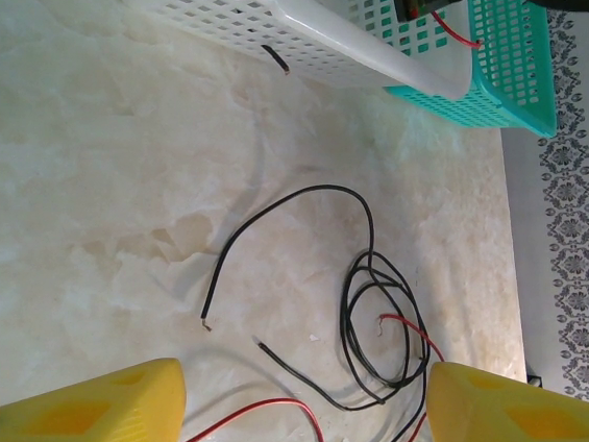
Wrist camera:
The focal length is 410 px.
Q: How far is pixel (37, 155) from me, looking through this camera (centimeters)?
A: Roughly 19.4 cm from the viewpoint.
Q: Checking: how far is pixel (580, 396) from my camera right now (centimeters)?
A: I'd say 65.0 cm.
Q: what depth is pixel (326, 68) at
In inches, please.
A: Somewhere near 11.4 in.
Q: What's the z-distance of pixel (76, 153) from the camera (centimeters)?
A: 20.6 cm.
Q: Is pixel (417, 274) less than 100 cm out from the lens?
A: Yes.
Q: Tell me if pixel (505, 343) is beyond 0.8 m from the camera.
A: No.
